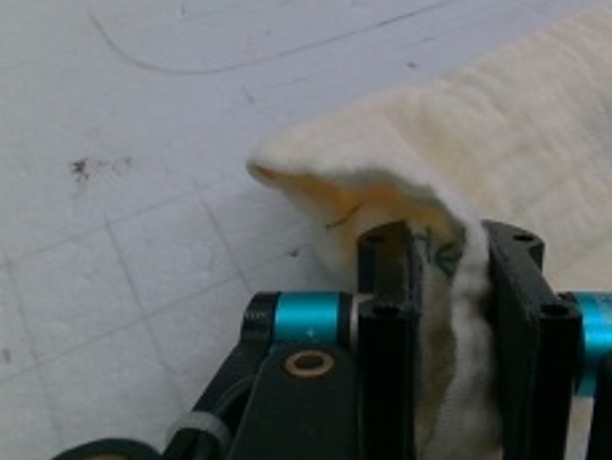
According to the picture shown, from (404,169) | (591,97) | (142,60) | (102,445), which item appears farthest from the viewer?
(142,60)

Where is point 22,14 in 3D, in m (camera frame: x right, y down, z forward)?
(-0.075, -0.058, 0.168)

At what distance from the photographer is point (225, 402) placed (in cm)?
7.3

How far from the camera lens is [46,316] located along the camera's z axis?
0.379 feet

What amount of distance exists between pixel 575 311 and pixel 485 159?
55 mm

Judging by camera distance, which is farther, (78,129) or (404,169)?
(78,129)

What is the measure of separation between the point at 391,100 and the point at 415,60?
3.5 centimetres

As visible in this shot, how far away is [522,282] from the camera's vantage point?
0.260 ft

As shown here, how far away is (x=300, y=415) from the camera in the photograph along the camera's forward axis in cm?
6.2

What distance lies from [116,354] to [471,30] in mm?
126

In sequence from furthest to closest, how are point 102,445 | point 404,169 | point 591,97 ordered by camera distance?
point 591,97, point 404,169, point 102,445

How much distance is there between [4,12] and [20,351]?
0.103m

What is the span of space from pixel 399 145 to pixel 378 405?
0.055 meters

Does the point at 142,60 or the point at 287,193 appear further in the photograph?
the point at 142,60

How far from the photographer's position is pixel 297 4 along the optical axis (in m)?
0.170

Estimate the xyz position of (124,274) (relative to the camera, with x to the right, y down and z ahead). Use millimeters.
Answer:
(-35, 9, 121)

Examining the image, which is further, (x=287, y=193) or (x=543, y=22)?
(x=543, y=22)

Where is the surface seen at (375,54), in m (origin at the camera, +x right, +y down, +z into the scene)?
(0.019, -0.048, 0.157)

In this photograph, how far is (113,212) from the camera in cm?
12.9

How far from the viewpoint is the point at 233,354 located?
81 millimetres

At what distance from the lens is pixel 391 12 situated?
168 mm

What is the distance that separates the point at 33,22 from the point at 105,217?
72 mm

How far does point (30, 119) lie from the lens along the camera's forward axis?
0.477 ft
